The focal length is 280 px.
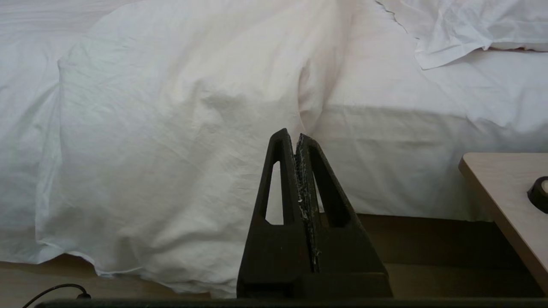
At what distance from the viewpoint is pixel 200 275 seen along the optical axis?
479 millimetres

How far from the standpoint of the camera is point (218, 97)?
0.38 metres

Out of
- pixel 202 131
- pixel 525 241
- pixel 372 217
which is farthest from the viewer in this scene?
pixel 372 217

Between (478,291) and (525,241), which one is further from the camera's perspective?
(478,291)

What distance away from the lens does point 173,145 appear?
1.262 feet

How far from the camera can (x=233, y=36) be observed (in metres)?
0.43

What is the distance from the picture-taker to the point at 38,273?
2.633 ft

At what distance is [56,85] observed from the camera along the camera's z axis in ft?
1.61

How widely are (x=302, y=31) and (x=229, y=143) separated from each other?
0.21m

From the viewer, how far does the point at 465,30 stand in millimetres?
451

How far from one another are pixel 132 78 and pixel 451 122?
1.561ft

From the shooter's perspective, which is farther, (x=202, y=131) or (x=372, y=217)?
(x=372, y=217)

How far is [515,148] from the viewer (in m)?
0.41

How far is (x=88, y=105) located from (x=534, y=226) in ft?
1.87

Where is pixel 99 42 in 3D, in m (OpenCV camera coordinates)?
(-0.264, -0.170, 0.417)

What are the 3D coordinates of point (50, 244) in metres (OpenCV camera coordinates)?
(-0.431, 0.173, 0.530)

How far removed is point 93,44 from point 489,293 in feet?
3.44

